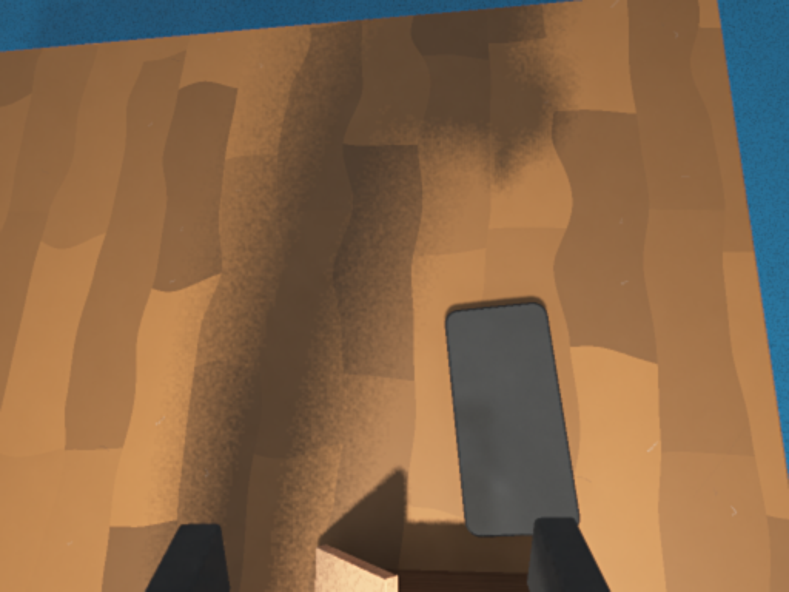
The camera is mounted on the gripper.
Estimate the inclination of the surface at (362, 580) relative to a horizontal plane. 45 degrees
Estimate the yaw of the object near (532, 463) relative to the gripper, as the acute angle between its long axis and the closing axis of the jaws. 87 degrees
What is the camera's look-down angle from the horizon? 73 degrees
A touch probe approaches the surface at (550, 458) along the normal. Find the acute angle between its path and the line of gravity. 0 degrees
